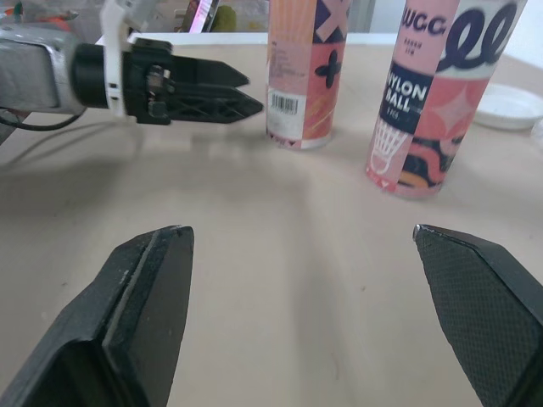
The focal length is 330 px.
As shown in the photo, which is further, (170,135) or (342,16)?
(170,135)

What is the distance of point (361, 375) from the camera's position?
149 mm

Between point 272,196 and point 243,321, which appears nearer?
point 243,321

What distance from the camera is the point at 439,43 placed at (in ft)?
0.636

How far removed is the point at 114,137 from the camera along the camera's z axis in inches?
12.50

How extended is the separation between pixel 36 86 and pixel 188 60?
119 millimetres

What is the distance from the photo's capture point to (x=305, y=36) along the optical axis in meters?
0.254

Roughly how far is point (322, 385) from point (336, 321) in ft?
0.110

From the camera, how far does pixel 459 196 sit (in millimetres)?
260

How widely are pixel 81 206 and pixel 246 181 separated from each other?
0.401ft

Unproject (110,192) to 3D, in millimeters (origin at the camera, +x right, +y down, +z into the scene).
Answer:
(-123, -8, 250)

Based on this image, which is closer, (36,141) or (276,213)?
(276,213)

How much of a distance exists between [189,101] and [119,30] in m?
0.067

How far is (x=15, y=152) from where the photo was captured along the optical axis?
0.291 m

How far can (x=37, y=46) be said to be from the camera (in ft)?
0.773

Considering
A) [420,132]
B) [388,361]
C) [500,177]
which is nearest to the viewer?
[388,361]

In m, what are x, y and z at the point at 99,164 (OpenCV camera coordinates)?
(-0.147, -0.032, 0.279)

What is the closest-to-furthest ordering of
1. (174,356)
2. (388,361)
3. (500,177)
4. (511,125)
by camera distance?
(174,356)
(388,361)
(500,177)
(511,125)

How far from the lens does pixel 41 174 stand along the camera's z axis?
10.49 inches

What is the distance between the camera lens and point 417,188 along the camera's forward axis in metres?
0.254

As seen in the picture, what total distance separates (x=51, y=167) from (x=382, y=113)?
0.271 meters

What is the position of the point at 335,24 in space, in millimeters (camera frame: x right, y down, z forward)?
(48, -138, 255)

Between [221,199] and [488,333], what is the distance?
0.658 feet
